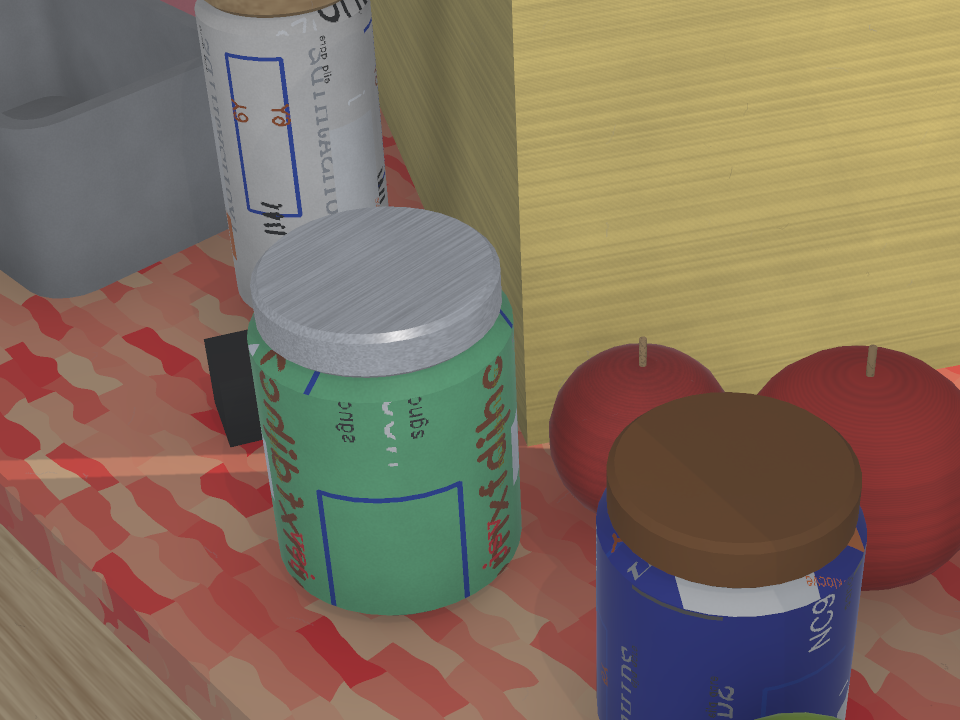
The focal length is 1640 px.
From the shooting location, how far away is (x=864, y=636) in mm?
503

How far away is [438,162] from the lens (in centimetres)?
66.7

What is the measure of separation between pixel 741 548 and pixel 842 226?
0.20 m

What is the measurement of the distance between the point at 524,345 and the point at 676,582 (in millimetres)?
164

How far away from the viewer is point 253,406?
587mm

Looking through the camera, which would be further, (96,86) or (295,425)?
(96,86)

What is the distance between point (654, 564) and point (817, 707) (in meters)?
0.07

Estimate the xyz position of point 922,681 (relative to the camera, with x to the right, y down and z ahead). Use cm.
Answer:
(13.1, 9.5, 48.7)

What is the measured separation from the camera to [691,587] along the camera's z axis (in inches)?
16.16

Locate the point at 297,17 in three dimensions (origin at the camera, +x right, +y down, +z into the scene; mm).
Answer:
(-64, -120, 579)

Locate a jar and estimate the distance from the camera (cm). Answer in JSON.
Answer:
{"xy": [727, 563], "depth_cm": 40.1}

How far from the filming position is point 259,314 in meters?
0.47

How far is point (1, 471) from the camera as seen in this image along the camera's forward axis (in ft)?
1.93

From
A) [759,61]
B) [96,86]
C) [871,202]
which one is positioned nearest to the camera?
[759,61]

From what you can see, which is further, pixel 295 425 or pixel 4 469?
pixel 4 469

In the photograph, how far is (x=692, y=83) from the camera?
20.42 inches

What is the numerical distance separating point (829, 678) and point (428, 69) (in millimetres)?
316

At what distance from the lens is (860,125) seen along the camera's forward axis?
1.781 feet
